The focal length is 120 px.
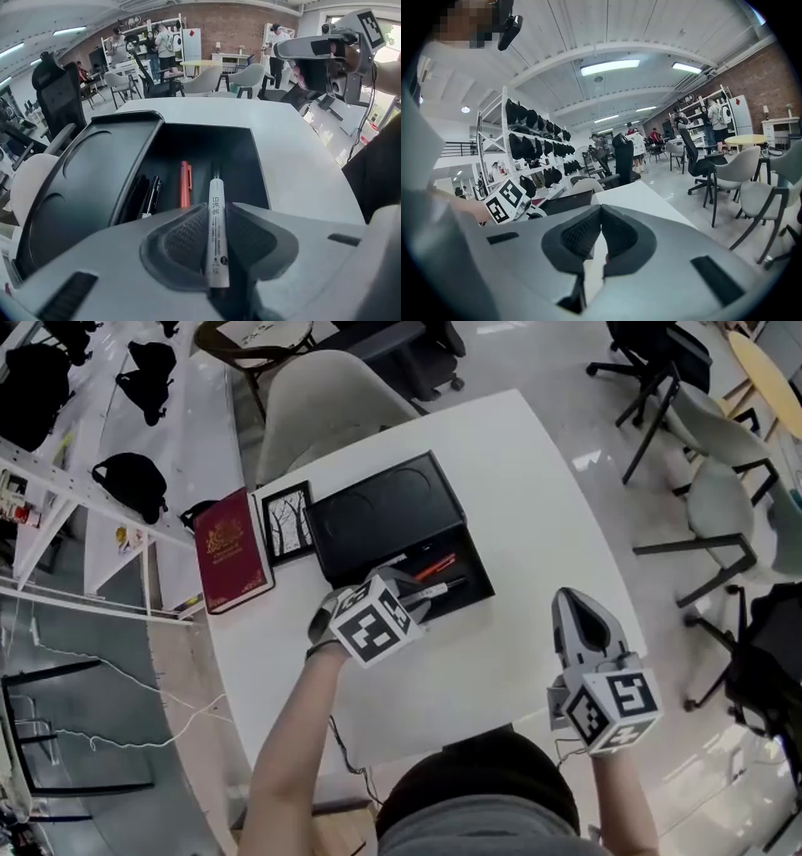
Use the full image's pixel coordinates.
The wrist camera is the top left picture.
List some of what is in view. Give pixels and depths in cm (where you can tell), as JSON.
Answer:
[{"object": "box", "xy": [243, 159]}, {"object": "red pen", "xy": [184, 184], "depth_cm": 14.6}, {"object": "white marker pen", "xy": [215, 230], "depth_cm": 10.8}]

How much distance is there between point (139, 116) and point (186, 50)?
4004 millimetres

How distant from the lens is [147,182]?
148 millimetres

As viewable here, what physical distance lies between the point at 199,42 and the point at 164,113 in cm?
385.9

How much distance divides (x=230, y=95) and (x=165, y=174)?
1.209 meters

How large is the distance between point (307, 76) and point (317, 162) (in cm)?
15.8

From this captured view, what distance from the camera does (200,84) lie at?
0.941m

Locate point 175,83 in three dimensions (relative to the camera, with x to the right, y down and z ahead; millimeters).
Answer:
(-269, -754, 1018)

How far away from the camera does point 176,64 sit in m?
2.864

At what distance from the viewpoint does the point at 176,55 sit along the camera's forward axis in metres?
2.669

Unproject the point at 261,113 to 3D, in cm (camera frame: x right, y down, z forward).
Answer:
(16.1, -12.5, 27.3)

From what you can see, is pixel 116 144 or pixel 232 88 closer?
pixel 116 144

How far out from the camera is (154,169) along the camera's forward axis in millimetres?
165

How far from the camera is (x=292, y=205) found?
12.9 cm

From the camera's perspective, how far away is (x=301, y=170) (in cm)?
15.9

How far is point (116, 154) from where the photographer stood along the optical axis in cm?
11.6

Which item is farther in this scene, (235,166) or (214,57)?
(214,57)

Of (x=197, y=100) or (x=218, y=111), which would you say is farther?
(x=197, y=100)
